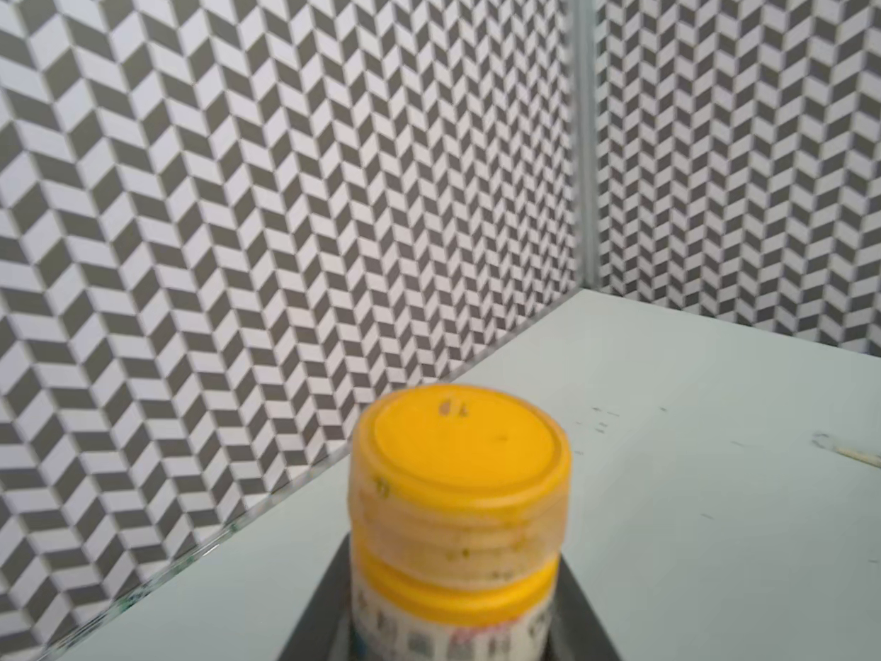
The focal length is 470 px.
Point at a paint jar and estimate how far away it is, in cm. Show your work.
Pixel: (459, 479)
Endpoints: (351, 525), (565, 525)
Size in the image = 565 - 351 = 214 px
Real size: about 3.1 cm
Depth = focal length * real size / size in the image = 470 * 3.1 / 214 = 6.8 cm
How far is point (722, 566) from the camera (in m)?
0.350
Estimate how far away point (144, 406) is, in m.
0.409
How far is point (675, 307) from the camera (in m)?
0.732
